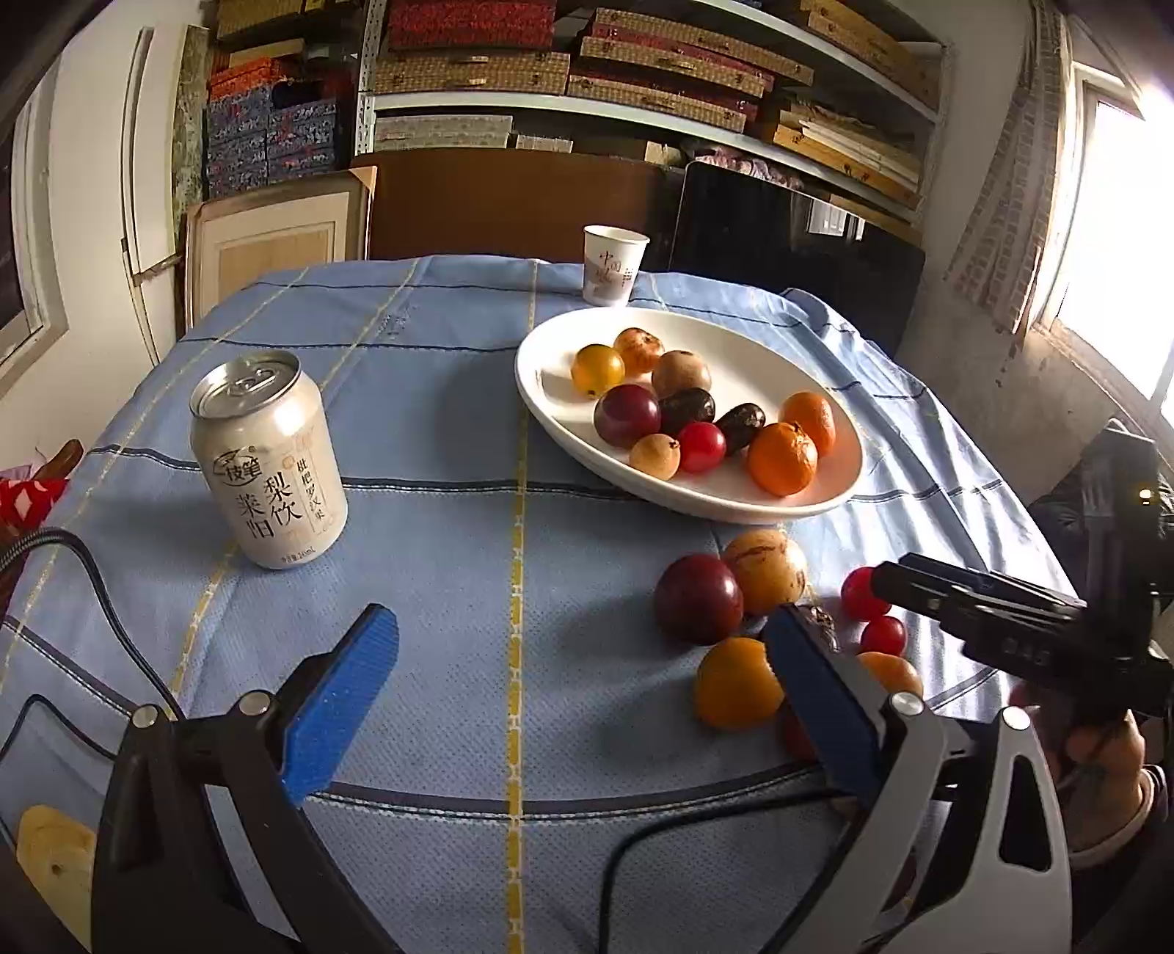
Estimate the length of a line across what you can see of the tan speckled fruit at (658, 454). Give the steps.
Actual size ≈ 2.6 cm
Edges: (634, 445), (678, 463)
Size in pixels = √((678 - 634)² + (463 - 445)²) = 48 px
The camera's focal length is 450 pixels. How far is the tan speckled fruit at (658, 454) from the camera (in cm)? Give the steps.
Depth = focal length × actual size / size in pixels = 450 × 2.6 / 48 = 24.4 cm
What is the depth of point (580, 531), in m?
0.232
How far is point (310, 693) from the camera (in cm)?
6.7
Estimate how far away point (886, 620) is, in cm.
18.8
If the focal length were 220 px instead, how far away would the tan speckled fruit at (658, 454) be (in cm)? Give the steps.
Depth = focal length × actual size / size in pixels = 220 × 2.6 / 48 = 11.9 cm
